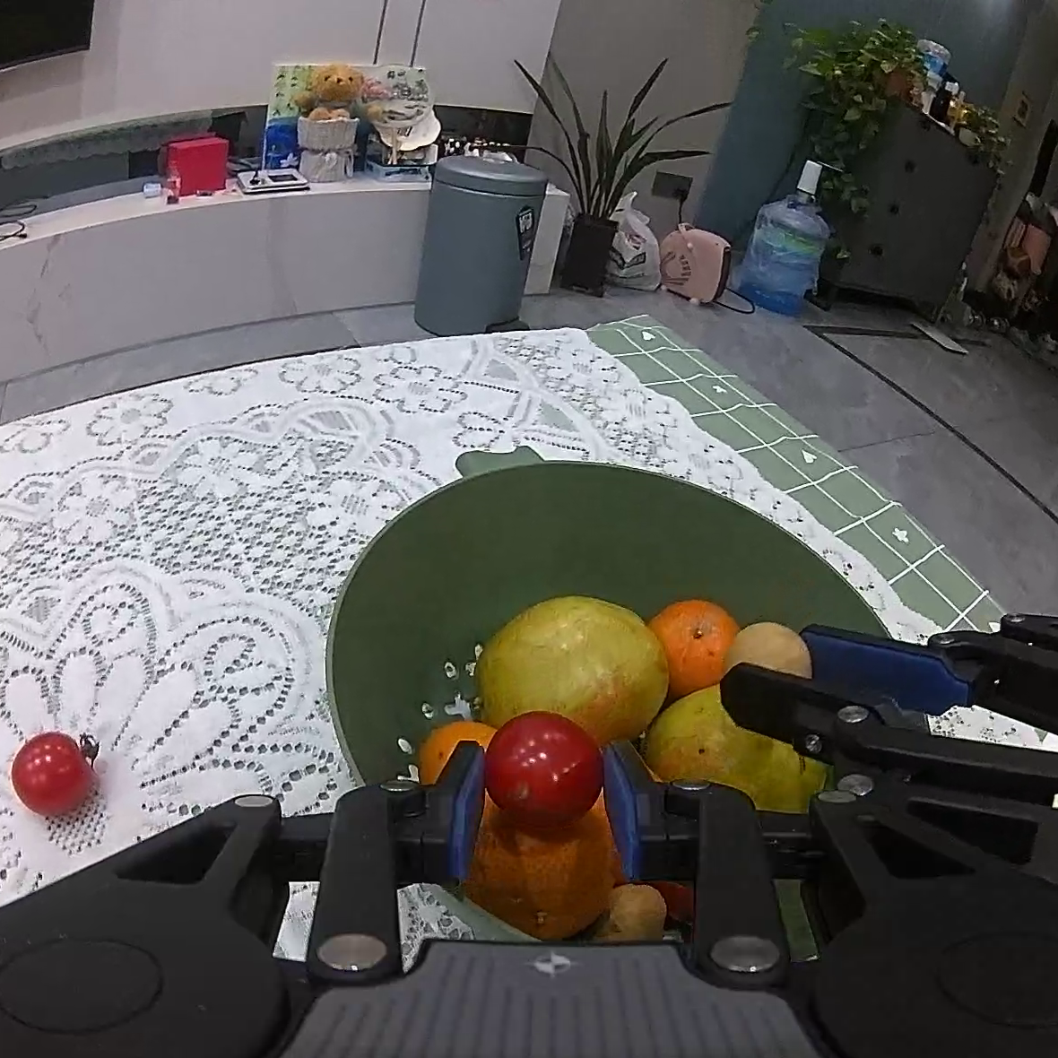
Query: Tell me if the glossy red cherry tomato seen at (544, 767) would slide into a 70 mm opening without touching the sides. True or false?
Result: True.
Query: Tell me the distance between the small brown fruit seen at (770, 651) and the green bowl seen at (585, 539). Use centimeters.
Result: 11
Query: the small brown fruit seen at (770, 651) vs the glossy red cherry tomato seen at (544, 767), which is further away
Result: small brown fruit
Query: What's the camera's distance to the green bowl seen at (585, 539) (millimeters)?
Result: 270
